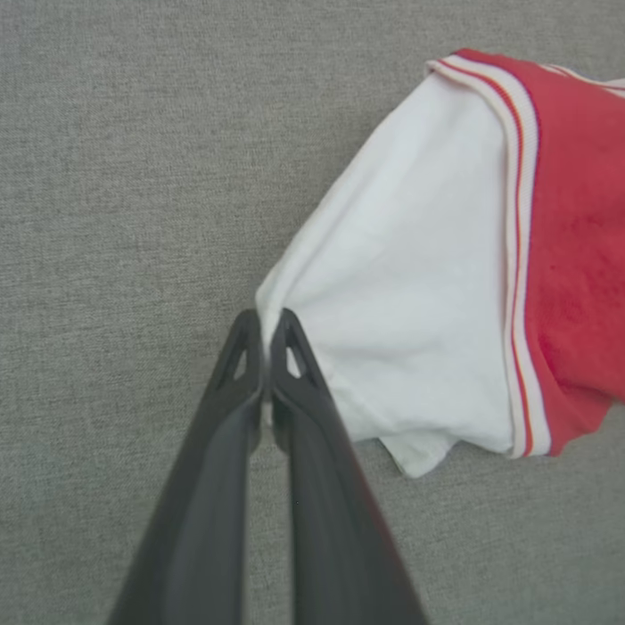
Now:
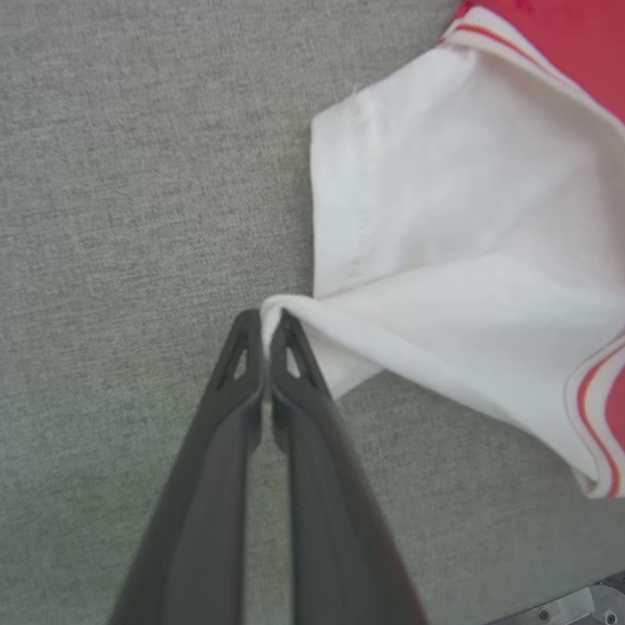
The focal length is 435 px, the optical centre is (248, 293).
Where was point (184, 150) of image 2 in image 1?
[177, 353]
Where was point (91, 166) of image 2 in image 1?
[105, 363]
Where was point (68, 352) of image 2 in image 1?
[74, 510]
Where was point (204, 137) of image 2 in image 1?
[193, 344]
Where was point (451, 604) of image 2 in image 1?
out of view
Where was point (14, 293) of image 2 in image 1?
[37, 462]
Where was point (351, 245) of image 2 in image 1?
hidden
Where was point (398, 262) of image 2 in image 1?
hidden
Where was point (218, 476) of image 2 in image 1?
on the gripper
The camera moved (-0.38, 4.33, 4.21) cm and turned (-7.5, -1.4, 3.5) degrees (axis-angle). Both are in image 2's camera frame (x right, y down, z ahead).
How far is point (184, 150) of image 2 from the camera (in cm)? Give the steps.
Match in image 1: (177, 353)
Lens distortion: small
With the camera's turn undone = (177, 353) rotated by (7.5, 1.4, -3.5) degrees = (191, 299)
Disparity in y = 299 - 150 = 149 px
Pixels from centre = 299 - 293 = 6 px
Depth = (focal length * move down - pixels from centre * move ahead) / disparity = (435 * 4.33 - 6 * 4.21) / 149 = (1883.55 - 25.26) / 149 = 1858.29 / 149 = 12.5 cm
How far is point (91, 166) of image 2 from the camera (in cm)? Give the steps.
Match in image 1: (105, 363)
Lens distortion: small
With the camera's turn undone = (105, 363) rotated by (7.5, 1.4, -3.5) degrees = (121, 313)
Disparity in y = 313 - 166 = 147 px
Pixels from centre = 313 - 293 = 20 px
Depth = (focal length * move down - pixels from centre * move ahead) / disparity = (435 * 4.33 - 20 * 4.21) / 147 = (1883.55 - 84.2) / 147 = 1799.35 / 147 = 12.2 cm
